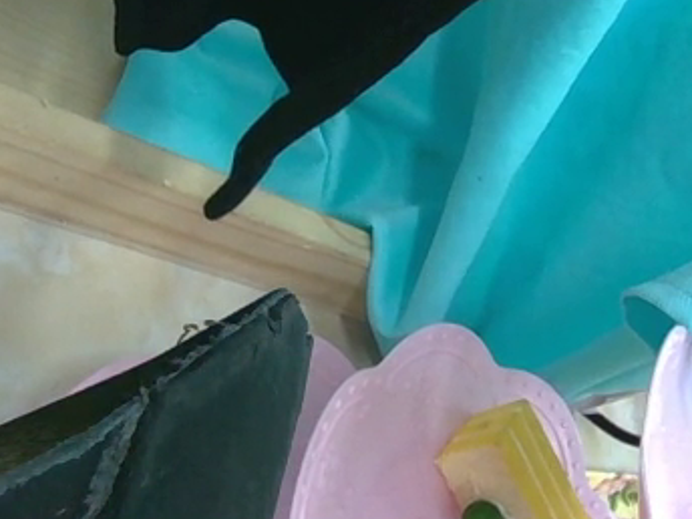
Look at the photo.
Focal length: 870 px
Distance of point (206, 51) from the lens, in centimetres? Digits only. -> 42.7
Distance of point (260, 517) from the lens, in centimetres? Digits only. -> 13.4
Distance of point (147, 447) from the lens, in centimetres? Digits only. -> 10.0
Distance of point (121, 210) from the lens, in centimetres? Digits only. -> 36.6
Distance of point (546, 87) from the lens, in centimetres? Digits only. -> 36.3
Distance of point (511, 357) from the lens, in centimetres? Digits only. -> 40.6
